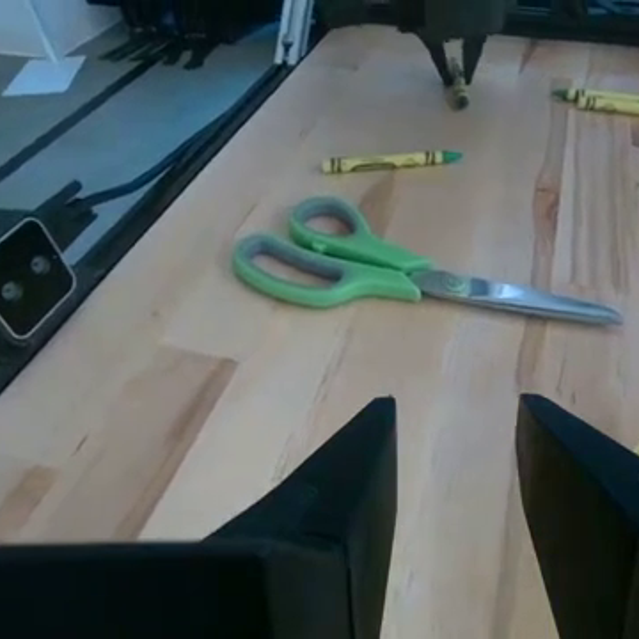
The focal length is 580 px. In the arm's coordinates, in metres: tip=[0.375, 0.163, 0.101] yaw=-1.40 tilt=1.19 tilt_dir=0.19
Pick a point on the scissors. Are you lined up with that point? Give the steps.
Scissors: pixel (371, 267)
Going straight down, the gripper lands at: (448, 625)
Offset right in the image ~ -0.030 m
Offset up in the image ~ 0.162 m
Image right, in the arm's axes = (cos(yaw), sin(yaw)) = (cos(-1.40), sin(-1.40)) = (0.170, -0.985)
Image up, in the arm's axes = (-sin(yaw), cos(yaw)) = (0.985, 0.170)
Move = offset right * image right + offset up * image up = -0.030 * (0.170, -0.985) + 0.162 * (0.985, 0.170) = (0.154, 0.057) m
Goal = tip + move = (0.375, 0.163) + (0.154, 0.057) = (0.529, 0.220) m
Length of the move = sqrt(0.154**2 + 0.057**2) = 0.164 m
Lined up (within 0.02 m)? 0.164 >= 0.02, so no
